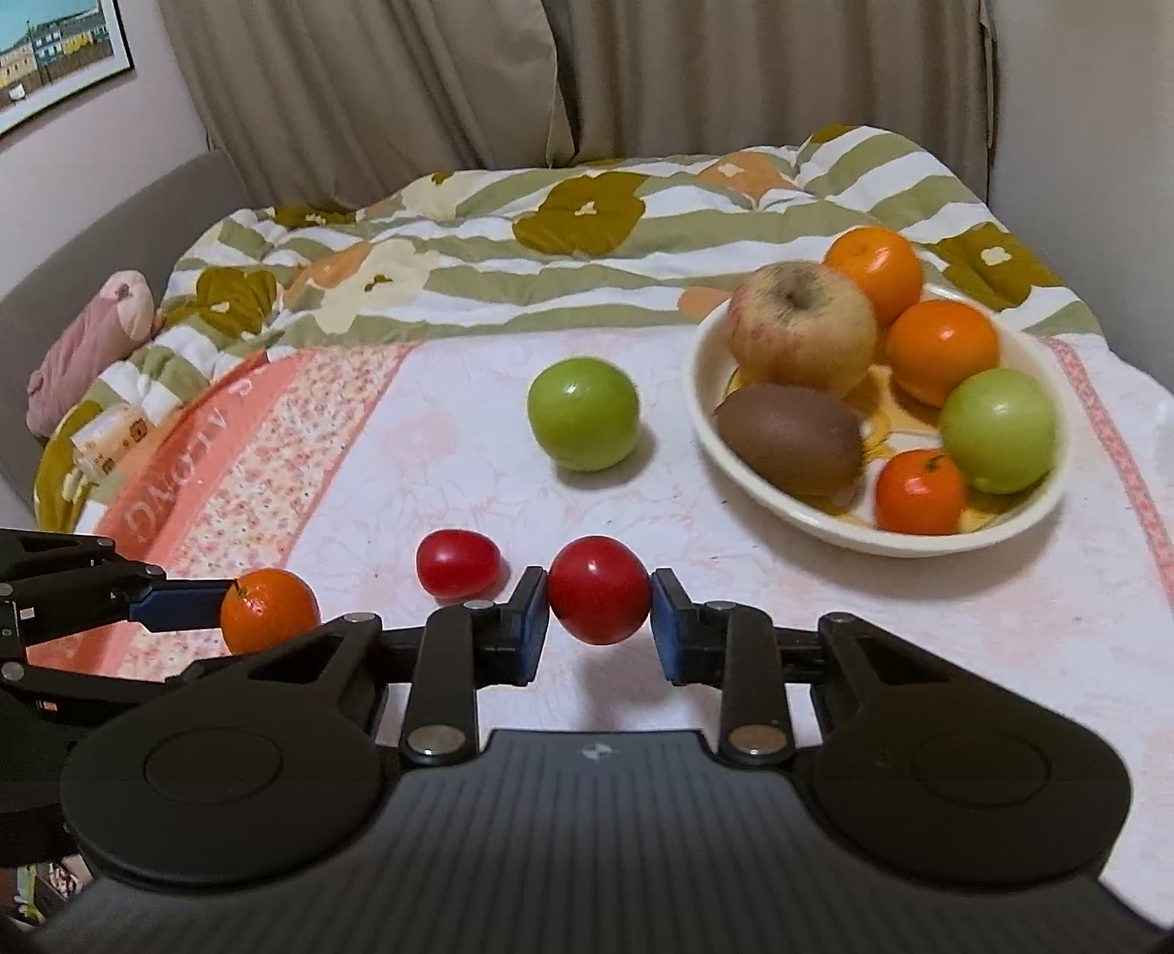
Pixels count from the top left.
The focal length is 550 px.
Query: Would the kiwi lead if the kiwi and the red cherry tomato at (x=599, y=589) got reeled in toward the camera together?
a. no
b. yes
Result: a
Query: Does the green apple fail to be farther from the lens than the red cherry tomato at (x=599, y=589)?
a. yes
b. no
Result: b
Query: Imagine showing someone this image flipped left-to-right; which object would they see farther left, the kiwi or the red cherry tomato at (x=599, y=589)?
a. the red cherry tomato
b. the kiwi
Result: b
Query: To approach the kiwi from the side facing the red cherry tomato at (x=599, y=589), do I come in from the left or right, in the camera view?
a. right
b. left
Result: b
